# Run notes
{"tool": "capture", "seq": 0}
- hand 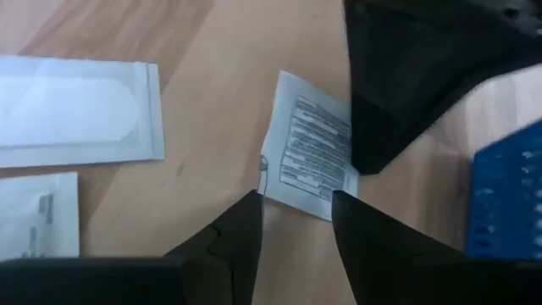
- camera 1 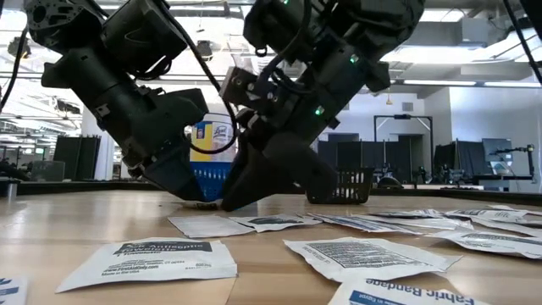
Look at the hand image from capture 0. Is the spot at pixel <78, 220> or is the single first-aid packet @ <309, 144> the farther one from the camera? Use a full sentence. Checking the spot at pixel <78, 220> against the single first-aid packet @ <309, 144>, the farther from the camera turns out to be the single first-aid packet @ <309, 144>.
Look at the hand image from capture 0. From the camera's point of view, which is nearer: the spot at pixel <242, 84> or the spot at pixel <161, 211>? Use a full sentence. The spot at pixel <242, 84> and the spot at pixel <161, 211> differ in depth, and the closer of them is the spot at pixel <161, 211>.
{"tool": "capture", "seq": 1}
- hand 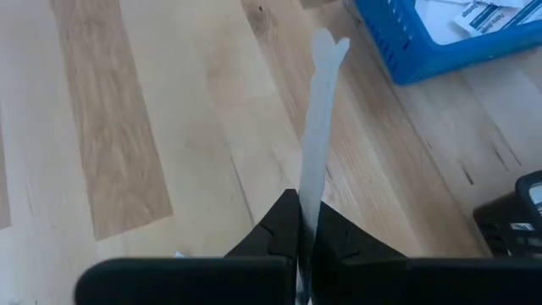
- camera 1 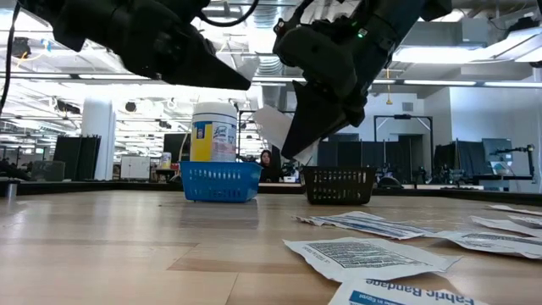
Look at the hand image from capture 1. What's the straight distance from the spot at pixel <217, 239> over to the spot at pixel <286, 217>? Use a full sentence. Between the spot at pixel <217, 239> and the spot at pixel <286, 217>, the distance is 0.085 metres.
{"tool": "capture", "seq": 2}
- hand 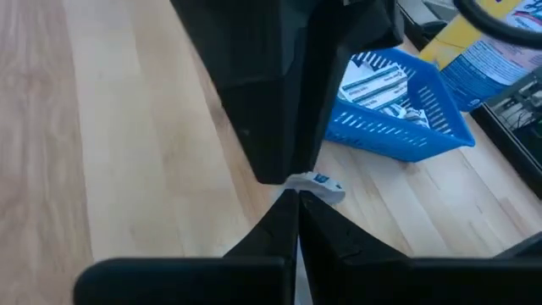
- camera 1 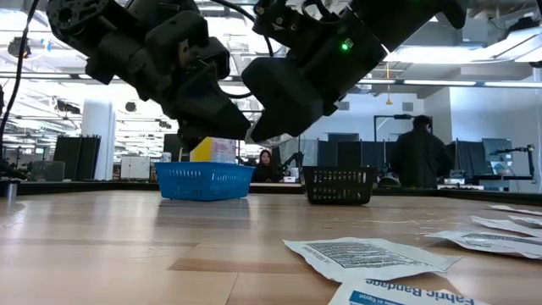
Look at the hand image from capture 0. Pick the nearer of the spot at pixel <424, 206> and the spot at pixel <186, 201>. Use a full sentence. Measured from the camera, the closer of the spot at pixel <424, 206> and the spot at pixel <186, 201> is the spot at pixel <186, 201>.
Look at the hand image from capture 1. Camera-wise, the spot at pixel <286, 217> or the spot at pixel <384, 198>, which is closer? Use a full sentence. Of the spot at pixel <286, 217> and the spot at pixel <384, 198>, the one in front from the camera's view is the spot at pixel <286, 217>.
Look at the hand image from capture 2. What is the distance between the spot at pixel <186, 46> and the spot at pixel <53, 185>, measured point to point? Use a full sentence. The spot at pixel <186, 46> and the spot at pixel <53, 185> are 0.155 metres apart.
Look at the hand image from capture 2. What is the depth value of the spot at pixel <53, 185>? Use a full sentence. Relative to the camera, the spot at pixel <53, 185> sits at a depth of 0.147 metres.
